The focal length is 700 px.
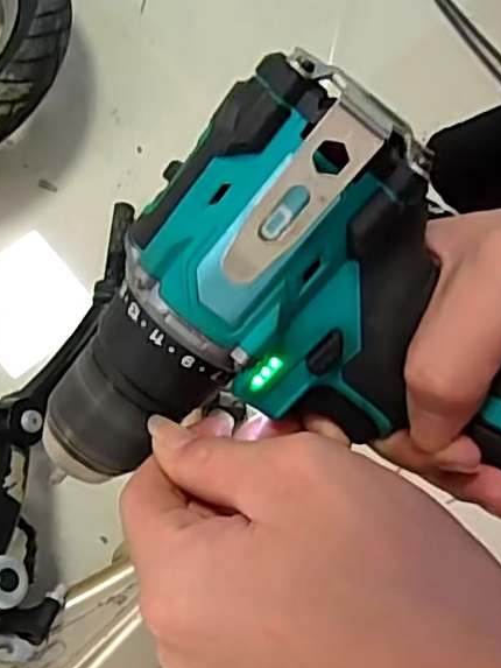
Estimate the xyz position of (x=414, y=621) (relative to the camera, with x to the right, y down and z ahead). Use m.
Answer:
(0.034, 0.061, 0.151)

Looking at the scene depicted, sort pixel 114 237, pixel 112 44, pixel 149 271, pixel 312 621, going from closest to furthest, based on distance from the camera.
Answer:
pixel 312 621, pixel 149 271, pixel 114 237, pixel 112 44

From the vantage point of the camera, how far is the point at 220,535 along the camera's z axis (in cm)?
17.0

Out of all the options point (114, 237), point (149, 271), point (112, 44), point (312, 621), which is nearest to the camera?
point (312, 621)

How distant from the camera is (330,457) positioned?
17.5cm

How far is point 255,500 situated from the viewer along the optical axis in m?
0.177

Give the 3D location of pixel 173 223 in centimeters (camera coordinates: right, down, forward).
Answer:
(-2.2, -3.1, 19.8)

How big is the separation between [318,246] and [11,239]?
1.757 feet

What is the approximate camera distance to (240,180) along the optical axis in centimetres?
19.1

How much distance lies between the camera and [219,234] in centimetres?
19.2

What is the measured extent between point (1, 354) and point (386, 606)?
1.794 feet

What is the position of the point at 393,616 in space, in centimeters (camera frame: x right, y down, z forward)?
(3.0, 6.1, 15.2)

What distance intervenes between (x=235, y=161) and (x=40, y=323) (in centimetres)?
48.7

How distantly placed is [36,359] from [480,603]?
536 millimetres

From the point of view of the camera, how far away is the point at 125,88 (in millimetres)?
725

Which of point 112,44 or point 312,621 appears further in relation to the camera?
point 112,44

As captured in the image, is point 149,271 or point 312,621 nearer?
point 312,621

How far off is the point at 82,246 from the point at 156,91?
0.625 feet

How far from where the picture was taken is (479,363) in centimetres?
18.8

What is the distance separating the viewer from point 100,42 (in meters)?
0.730

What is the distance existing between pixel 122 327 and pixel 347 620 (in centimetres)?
10.5

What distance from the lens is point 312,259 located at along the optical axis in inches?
7.72
